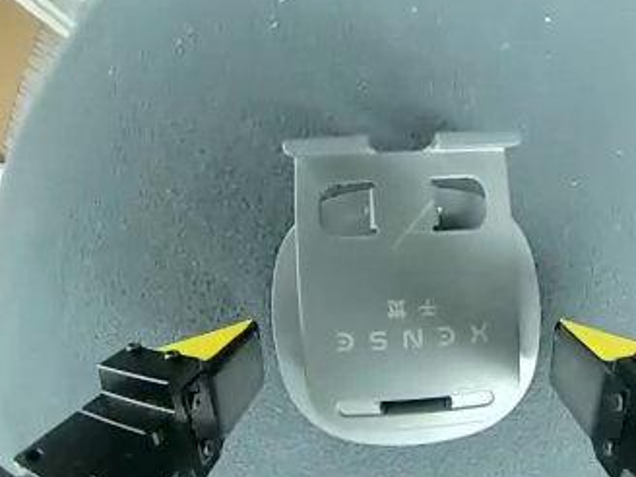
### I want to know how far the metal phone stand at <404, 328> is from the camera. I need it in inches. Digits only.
4.1

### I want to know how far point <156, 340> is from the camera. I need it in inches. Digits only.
5.5

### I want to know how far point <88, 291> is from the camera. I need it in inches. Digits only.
5.8

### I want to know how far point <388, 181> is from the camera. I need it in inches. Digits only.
4.2

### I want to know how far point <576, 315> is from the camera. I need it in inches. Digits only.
4.6

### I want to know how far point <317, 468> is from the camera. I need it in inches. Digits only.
5.1

